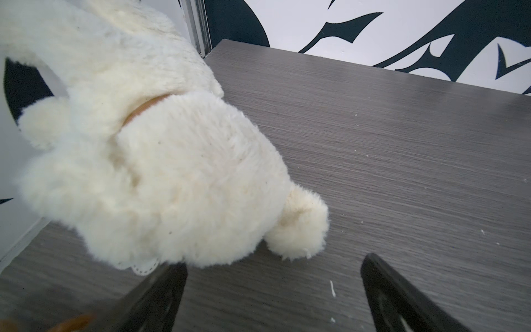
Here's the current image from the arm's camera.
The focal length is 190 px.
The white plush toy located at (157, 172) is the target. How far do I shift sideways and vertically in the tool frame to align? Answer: Left: 5.0 cm / up: 4.6 cm.
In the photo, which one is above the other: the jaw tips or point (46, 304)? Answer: The jaw tips.
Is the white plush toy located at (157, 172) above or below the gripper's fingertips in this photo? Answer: Above.
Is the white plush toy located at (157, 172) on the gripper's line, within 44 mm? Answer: nope
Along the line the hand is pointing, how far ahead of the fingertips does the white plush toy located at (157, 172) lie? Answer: Approx. 1.0 cm.
